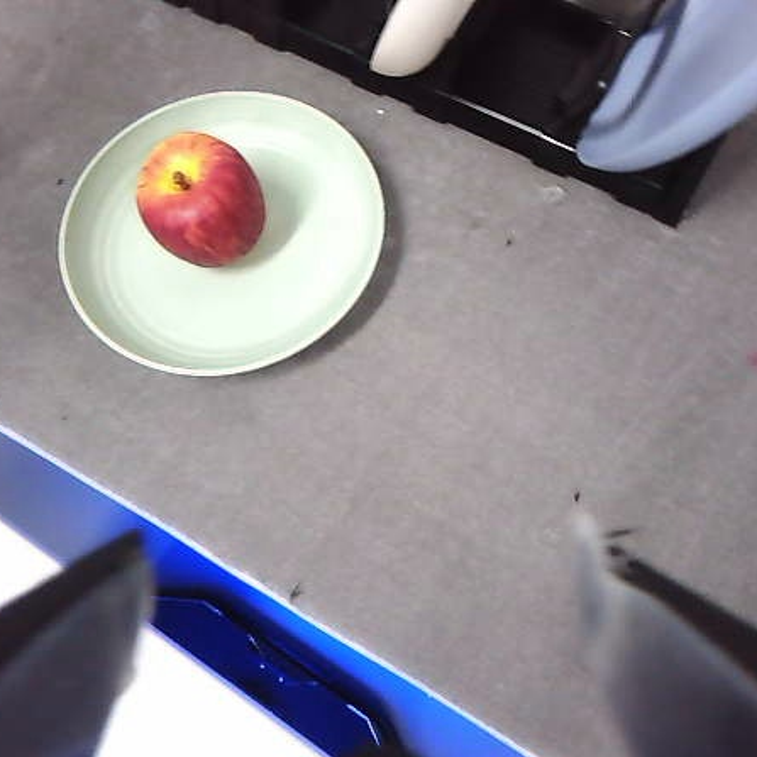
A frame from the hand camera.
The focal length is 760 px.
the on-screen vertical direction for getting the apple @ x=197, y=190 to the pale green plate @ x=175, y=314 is down
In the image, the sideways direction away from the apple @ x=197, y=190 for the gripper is right.
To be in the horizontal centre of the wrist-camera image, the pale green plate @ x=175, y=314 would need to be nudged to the right.
